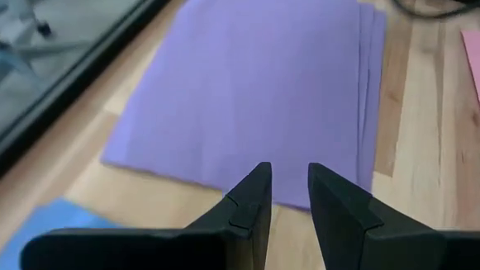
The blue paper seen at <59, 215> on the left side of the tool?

Yes.

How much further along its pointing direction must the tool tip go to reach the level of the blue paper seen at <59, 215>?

Around 75 mm.

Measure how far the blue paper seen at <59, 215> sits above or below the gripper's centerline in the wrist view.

80 mm down.

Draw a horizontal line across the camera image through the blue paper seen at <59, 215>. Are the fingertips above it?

Yes.

